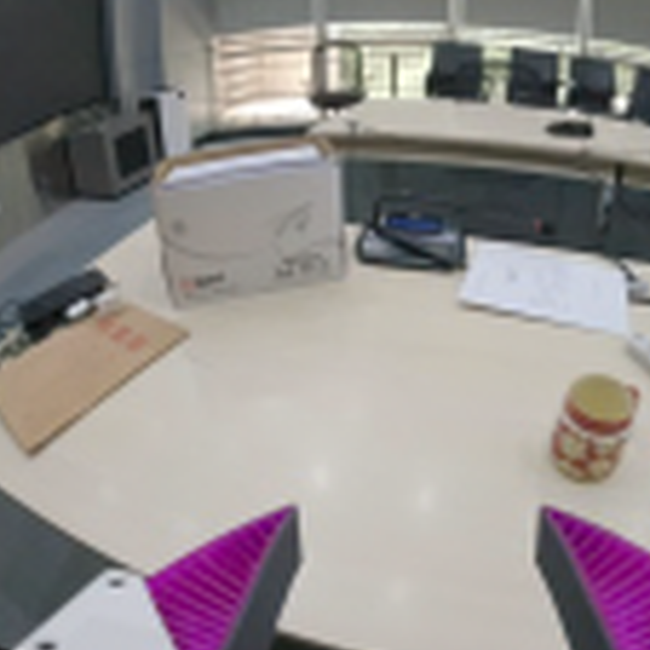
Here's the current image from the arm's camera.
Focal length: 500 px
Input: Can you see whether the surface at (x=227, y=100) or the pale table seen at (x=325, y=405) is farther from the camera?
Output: surface at (x=227, y=100)
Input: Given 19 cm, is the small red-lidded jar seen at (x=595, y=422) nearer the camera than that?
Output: nope
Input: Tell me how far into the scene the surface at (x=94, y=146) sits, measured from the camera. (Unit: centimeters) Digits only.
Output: 339.6
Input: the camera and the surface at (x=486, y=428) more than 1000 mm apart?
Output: nope
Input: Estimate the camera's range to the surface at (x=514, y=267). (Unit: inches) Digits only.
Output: 33.6
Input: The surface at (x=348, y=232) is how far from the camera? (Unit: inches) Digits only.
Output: 40.5
